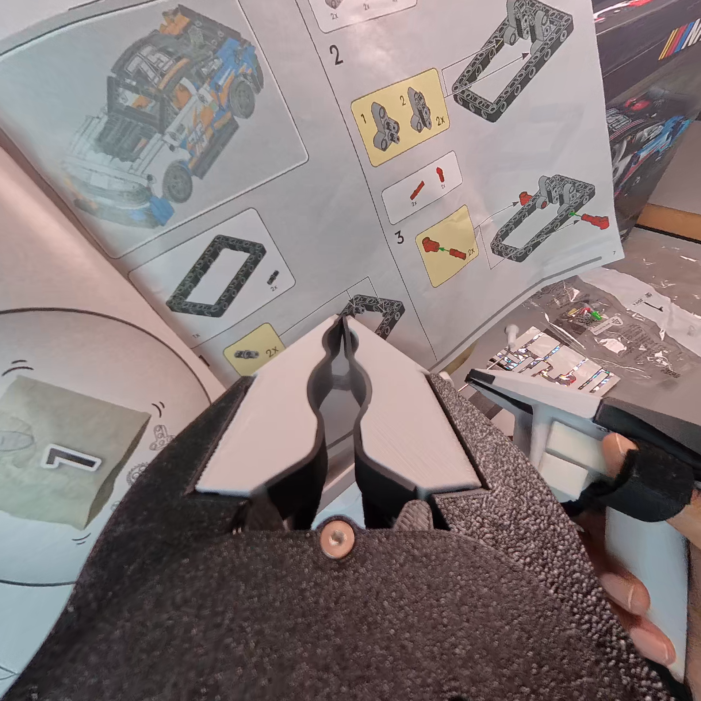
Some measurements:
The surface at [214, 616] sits 1.7 inches from the camera.
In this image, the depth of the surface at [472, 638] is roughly 1.6 inches.
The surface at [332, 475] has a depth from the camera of 6.5 inches.
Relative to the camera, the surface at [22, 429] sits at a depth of 3.9 inches.
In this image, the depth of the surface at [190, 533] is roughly 2.2 inches.
